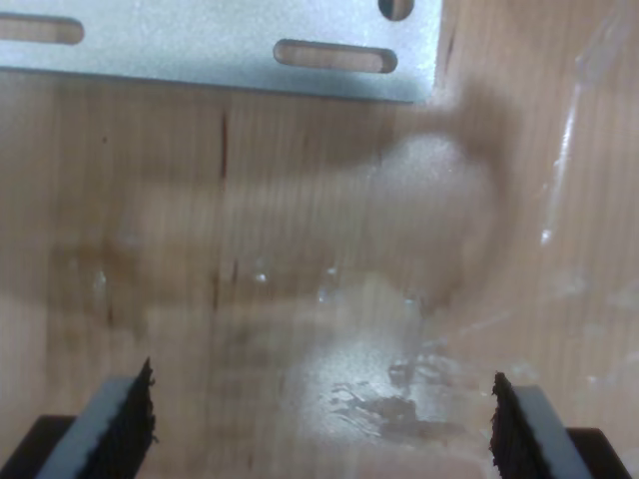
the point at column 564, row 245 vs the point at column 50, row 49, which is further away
the point at column 564, row 245

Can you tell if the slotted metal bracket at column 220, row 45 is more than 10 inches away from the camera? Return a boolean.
false

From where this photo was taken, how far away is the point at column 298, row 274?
about 6.5 inches

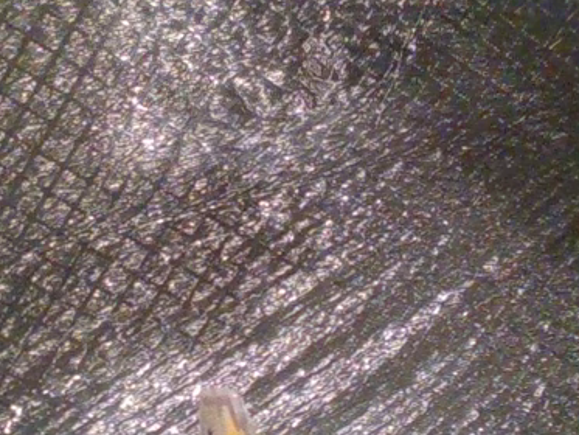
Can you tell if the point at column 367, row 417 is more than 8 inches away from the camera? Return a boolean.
true

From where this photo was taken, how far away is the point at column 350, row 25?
about 11.4 inches

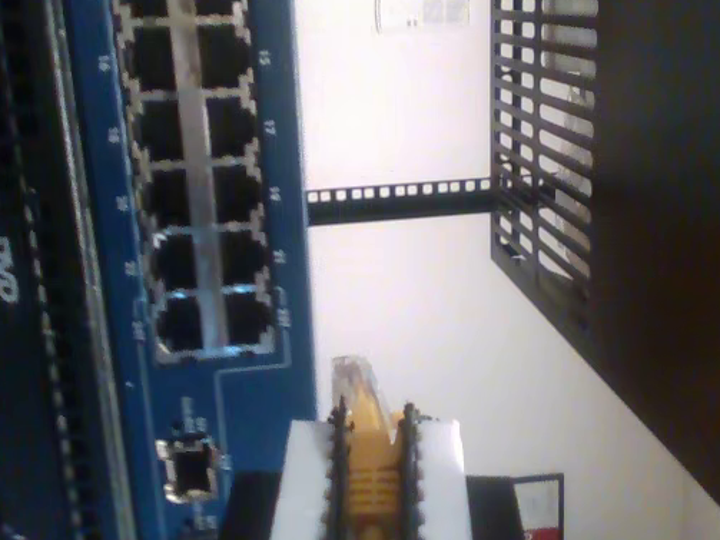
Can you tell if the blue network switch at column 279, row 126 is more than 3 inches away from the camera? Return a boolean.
true

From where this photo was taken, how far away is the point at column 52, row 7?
about 6.3 inches

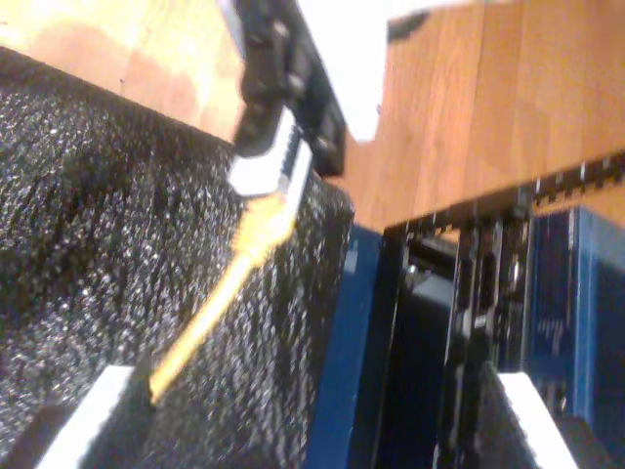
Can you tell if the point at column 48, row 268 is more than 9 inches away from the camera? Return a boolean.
true

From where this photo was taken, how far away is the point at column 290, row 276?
about 22.7 inches

